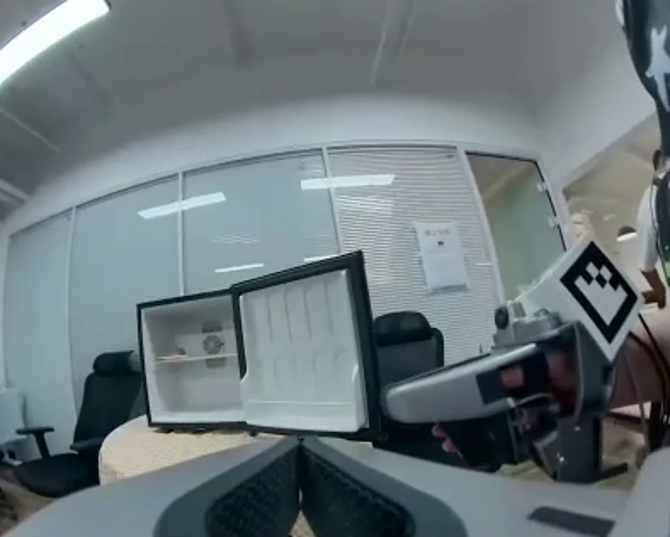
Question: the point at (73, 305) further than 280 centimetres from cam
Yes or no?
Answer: no

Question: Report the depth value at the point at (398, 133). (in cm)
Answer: 206

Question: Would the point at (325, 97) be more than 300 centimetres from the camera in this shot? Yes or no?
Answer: no

